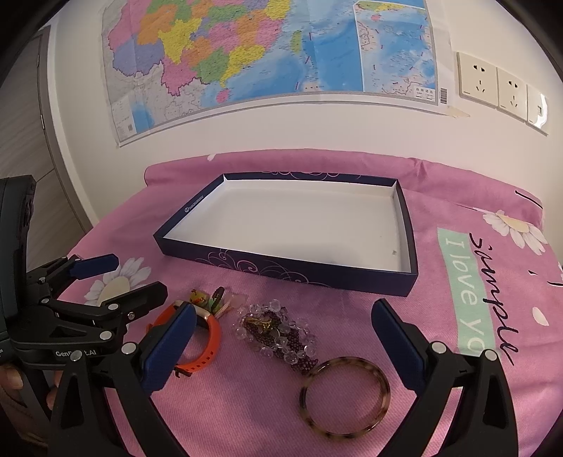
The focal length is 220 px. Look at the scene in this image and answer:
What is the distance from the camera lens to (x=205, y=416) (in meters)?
0.111

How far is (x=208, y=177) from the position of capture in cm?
47.0

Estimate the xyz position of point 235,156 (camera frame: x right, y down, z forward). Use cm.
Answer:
(-10.1, -18.8, 43.4)

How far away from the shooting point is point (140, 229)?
0.329 m

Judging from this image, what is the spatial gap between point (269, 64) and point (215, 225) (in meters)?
0.313

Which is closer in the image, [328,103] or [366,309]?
[366,309]

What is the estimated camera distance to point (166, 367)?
6.8 cm

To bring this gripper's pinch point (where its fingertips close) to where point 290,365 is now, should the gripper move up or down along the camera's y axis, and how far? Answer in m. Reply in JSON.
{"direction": "down", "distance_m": 0.053}

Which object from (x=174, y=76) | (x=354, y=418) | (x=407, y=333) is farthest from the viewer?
(x=174, y=76)

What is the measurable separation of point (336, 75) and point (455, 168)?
0.269m

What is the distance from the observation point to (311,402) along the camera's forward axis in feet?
0.384

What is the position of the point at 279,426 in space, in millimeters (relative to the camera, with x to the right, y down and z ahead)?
(-2, 122, 106)

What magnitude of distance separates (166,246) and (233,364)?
0.572ft

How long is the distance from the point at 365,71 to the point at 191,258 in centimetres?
39.2

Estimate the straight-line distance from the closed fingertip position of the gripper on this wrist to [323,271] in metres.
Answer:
0.062

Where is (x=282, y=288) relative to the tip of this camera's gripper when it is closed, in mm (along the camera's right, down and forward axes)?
(-2, 6, 71)

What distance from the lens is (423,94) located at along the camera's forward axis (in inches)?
9.33

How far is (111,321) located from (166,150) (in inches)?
22.45

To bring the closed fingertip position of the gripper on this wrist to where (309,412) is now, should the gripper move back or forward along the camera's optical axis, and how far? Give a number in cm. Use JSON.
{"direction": "back", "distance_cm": 1.9}

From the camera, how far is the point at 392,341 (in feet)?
0.263

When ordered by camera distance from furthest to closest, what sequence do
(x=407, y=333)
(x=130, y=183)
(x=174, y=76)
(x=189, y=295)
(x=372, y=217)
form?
1. (x=130, y=183)
2. (x=174, y=76)
3. (x=372, y=217)
4. (x=189, y=295)
5. (x=407, y=333)

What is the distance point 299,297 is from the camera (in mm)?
189

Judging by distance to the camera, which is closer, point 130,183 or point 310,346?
point 310,346

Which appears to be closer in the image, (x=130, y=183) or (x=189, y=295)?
(x=189, y=295)

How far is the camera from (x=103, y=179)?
0.730 metres

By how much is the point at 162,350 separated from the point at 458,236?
0.314m

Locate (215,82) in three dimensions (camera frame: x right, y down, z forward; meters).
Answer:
(-0.141, -0.339, 0.345)
